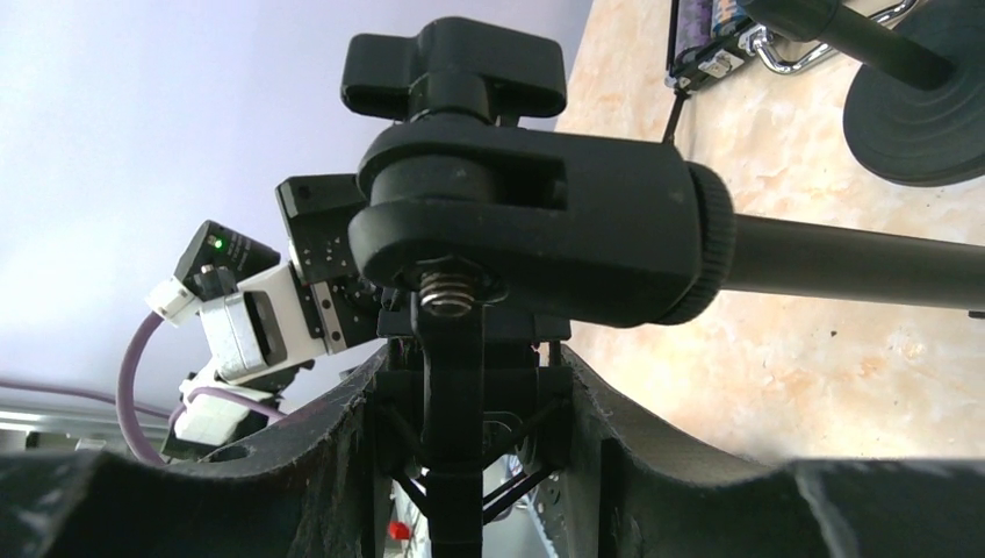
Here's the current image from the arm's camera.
How far left or right should I steer the arm to line up with the black tripod stand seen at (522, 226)?
0.8 cm right
